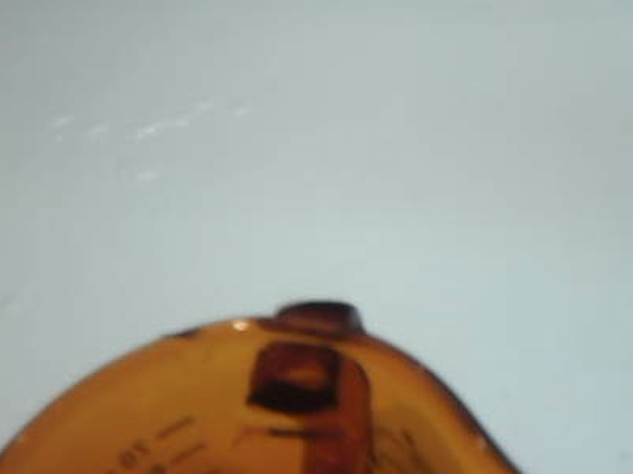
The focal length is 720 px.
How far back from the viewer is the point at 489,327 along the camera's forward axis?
164mm

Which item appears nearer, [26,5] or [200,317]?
[200,317]

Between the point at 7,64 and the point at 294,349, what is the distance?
26.8 centimetres

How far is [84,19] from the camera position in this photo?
13.21 inches

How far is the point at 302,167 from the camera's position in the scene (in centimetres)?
22.3

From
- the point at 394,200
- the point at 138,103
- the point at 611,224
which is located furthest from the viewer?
the point at 138,103

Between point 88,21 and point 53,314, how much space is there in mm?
185

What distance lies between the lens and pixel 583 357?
0.502 feet

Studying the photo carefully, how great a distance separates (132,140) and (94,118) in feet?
0.083

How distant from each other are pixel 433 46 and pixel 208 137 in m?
0.090

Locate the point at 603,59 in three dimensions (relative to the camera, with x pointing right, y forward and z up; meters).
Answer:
(0.098, 0.239, 0.061)

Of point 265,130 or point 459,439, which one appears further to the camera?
point 265,130

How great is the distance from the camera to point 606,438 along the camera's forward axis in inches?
5.44

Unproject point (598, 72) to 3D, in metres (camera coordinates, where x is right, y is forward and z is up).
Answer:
(0.094, 0.233, 0.055)

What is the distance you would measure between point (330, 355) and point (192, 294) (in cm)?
10.2

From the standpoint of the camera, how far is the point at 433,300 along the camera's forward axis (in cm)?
17.3

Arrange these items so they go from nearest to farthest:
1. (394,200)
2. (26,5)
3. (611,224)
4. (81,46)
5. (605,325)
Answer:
(605,325) < (611,224) < (394,200) < (81,46) < (26,5)

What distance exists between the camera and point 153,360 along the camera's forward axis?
93 millimetres

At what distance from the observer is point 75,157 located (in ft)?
0.816

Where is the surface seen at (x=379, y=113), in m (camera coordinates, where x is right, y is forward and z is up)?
(0.021, 0.238, 0.041)

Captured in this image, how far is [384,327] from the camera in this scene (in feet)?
0.556

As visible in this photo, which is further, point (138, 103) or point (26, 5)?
point (26, 5)

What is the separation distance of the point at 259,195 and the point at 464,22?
0.386ft
